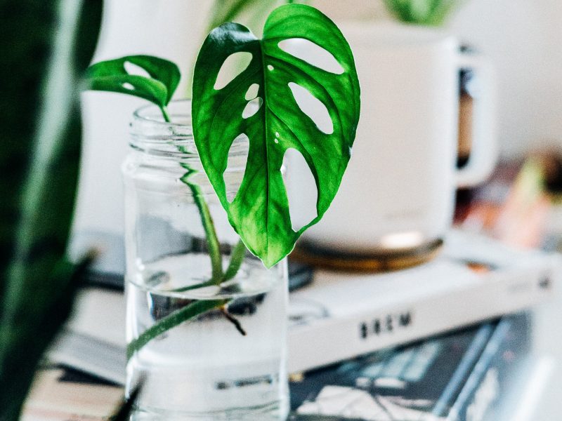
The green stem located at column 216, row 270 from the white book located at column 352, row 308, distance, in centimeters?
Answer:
about 12.4 cm
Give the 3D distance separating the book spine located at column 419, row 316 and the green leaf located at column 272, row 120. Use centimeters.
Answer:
about 20.0 cm
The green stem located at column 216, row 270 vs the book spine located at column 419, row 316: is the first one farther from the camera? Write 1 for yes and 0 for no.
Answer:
0
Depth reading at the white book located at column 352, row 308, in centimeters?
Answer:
about 53.0 cm
